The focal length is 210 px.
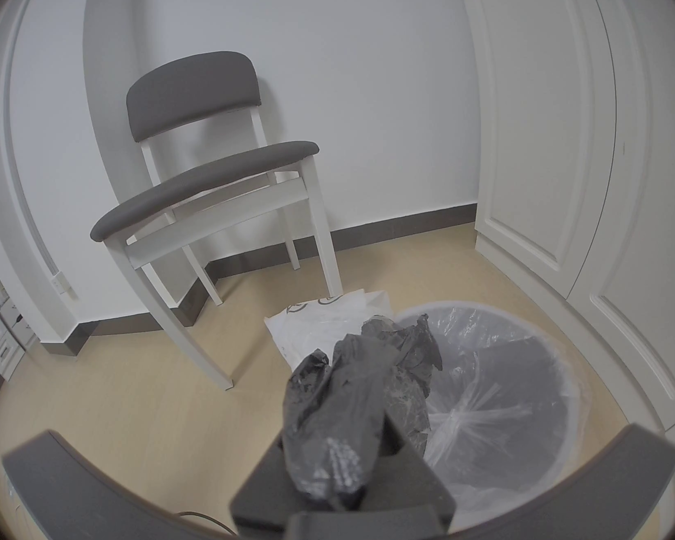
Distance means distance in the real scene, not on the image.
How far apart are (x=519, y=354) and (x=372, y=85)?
2.660 ft

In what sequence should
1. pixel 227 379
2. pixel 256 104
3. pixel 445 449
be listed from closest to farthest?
pixel 445 449, pixel 227 379, pixel 256 104

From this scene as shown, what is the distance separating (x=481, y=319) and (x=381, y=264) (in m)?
0.545

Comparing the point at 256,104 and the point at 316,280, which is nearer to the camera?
the point at 256,104

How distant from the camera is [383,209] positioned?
82.5cm

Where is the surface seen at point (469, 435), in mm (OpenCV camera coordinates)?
(158, 198, 187)

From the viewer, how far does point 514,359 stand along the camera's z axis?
19.0 centimetres

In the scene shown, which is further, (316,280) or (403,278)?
(316,280)

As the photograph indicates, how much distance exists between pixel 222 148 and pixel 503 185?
902mm

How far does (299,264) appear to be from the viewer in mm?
828

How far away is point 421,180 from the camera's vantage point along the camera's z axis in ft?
2.533

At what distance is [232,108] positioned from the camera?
18.77 inches

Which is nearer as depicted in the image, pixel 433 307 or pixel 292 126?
pixel 433 307

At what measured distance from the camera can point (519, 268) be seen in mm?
504

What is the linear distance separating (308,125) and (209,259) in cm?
66.9

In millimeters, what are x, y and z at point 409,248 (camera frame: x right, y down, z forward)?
(286, -84, 814)

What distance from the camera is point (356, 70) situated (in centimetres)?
52.8

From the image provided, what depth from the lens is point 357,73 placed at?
1.753 ft

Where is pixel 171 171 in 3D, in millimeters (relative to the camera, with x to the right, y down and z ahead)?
(-616, -363, 614)

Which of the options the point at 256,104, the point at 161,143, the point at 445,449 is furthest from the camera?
the point at 161,143

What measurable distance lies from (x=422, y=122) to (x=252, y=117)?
588 millimetres

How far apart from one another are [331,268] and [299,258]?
1.550 feet

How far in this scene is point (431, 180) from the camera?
30.54 inches
